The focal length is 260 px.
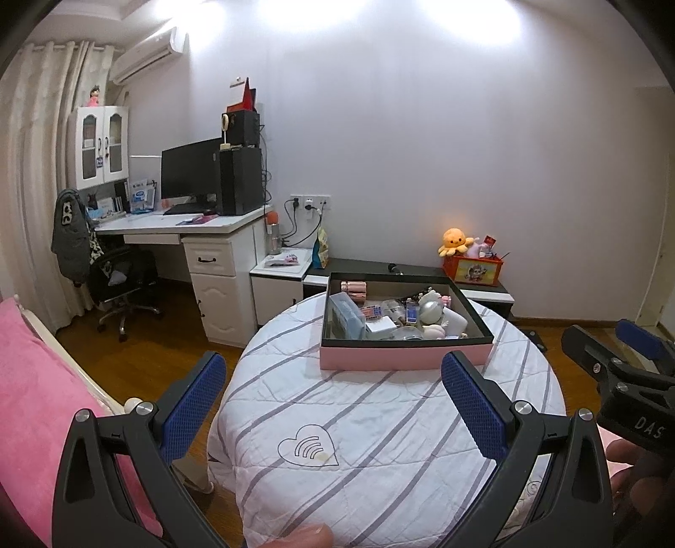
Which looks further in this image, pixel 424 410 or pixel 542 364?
pixel 542 364

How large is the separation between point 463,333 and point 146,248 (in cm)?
225.4

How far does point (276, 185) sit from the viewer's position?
152.0cm

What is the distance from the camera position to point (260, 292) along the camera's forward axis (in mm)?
1397

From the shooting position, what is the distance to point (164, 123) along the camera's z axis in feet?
4.71

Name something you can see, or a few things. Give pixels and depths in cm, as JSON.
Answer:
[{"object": "round bench", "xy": [380, 426], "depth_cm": 28.1}]

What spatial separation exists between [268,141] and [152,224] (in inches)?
33.94

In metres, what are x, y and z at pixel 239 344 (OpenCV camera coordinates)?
(-0.528, 0.388, 1.406)

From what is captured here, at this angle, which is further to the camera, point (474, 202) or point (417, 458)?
point (474, 202)

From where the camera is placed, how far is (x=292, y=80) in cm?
122.4

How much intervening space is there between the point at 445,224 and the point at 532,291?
34.94 inches

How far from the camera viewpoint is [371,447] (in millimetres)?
253

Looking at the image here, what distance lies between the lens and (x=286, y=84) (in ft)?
4.08

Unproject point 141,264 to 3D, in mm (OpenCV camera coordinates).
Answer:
(-1327, -94, 1473)

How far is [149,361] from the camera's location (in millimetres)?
1209

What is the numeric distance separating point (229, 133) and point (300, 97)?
486 millimetres

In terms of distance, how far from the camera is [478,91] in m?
1.06
